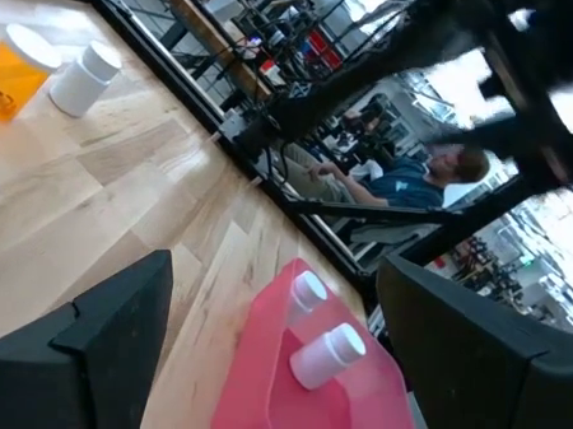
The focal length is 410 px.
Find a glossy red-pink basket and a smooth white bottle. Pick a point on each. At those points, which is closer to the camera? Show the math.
Glossy red-pink basket: pixel (360, 401), depth ≈ 46.7 cm
Smooth white bottle: pixel (326, 357), depth ≈ 40.5 cm
Comparison: 40.5 < 46.7
Answer: smooth white bottle
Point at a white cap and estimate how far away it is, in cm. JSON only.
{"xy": [24, 41], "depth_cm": 31.0}
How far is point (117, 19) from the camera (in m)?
0.706
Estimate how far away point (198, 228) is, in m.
0.476
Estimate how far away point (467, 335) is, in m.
0.072
